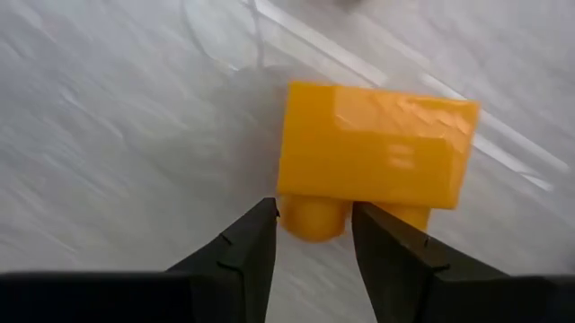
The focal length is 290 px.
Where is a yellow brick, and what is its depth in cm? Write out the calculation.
Location: (373, 152)
Edges: (280, 158), (463, 177)
Apparent size = sqrt((463 - 280)**2 + (177 - 158)**2) = 184 px
Real size ~ 6.1 cm
Depth = focal length * real size / apparent size = 290 * 6.1 / 184 = 9.6 cm
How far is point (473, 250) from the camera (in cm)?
14.1
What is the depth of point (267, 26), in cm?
12.2
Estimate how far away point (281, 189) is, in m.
0.097
